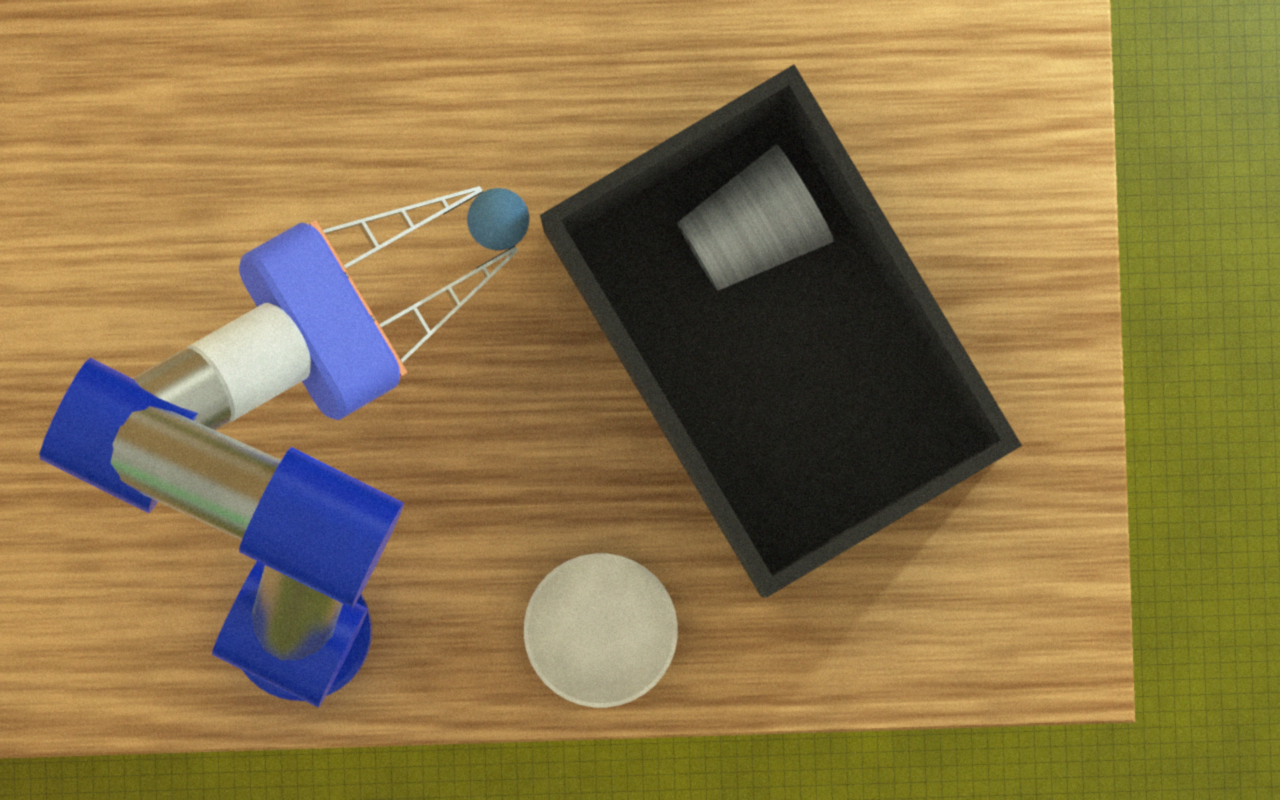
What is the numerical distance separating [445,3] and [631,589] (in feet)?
1.427

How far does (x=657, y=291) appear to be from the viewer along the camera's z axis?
3724mm

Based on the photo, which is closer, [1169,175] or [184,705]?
[184,705]

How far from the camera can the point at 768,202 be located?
3.652 meters

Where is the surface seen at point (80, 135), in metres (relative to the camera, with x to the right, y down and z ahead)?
(-0.396, -0.187, 3.731)

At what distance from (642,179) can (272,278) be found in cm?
27.7

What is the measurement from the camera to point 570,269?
11.815 ft

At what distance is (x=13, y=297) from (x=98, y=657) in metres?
0.261

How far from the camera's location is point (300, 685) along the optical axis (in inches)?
139.86

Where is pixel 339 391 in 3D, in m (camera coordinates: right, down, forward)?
(-0.201, -0.006, 3.525)

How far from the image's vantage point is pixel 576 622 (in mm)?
3714

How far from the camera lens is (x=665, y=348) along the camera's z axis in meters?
3.723

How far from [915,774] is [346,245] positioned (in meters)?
0.946

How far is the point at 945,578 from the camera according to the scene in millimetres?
3720

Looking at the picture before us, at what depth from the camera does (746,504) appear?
3.719 m
